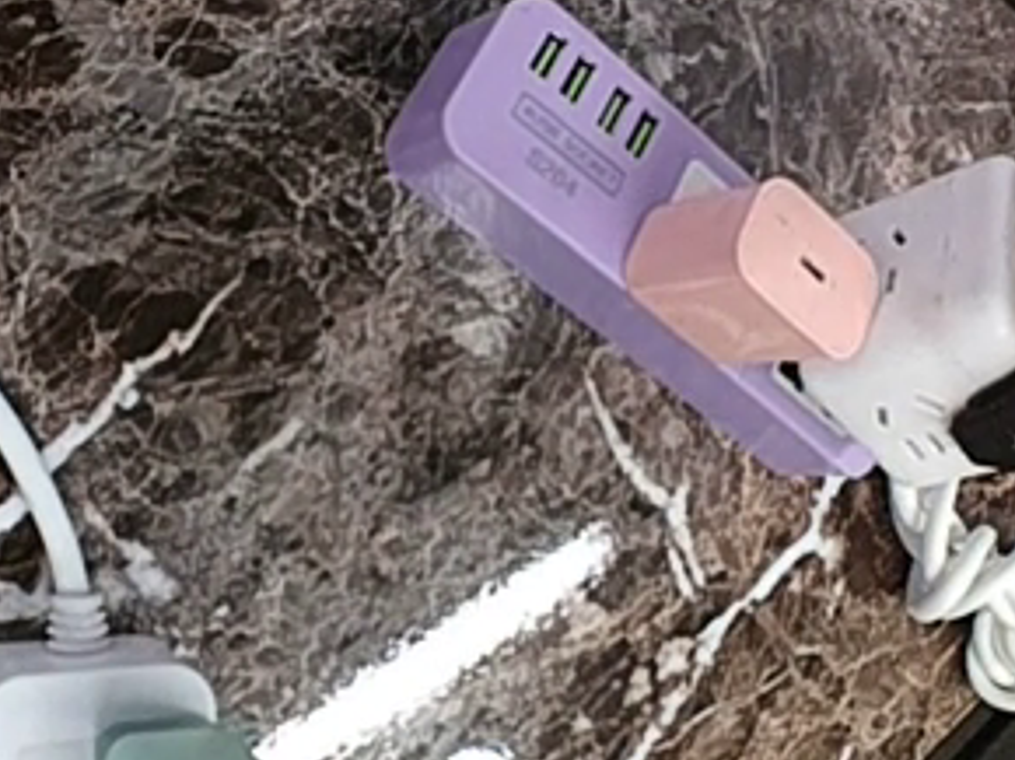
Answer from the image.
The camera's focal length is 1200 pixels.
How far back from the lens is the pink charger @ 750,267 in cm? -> Roughly 25 cm
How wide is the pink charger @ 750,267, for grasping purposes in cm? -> Roughly 6 cm
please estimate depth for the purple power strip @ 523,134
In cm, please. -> Roughly 27 cm
